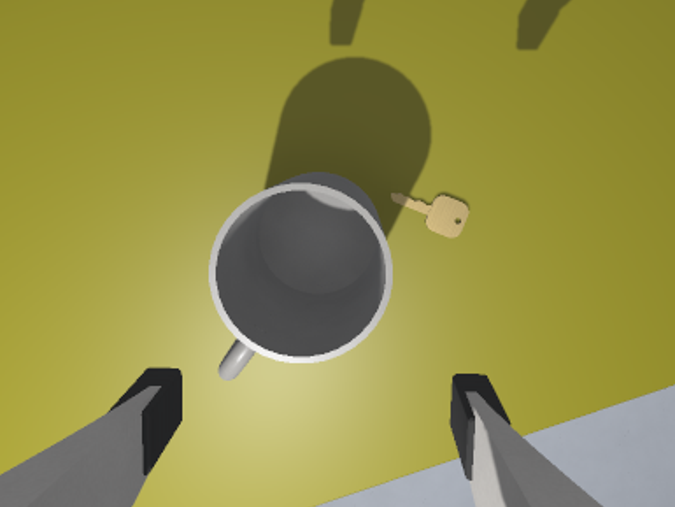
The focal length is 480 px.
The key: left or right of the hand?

I'm going with right.

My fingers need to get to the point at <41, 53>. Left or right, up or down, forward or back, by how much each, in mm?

181mm left, 115mm up and 182mm forward in the gripper frame.

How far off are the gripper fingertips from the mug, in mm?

Estimated at 178mm.

